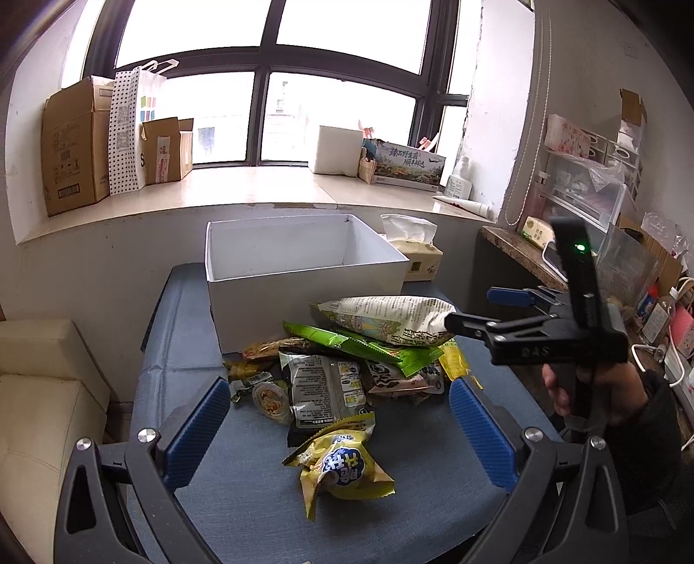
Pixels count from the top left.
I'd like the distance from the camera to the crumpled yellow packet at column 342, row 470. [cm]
19.0cm
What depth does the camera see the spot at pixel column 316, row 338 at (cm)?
28.9cm
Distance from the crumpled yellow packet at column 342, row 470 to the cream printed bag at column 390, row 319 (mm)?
180mm
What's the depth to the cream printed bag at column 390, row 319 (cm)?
31.2cm
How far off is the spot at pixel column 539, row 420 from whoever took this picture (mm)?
306mm
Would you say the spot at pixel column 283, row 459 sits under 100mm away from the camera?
nope
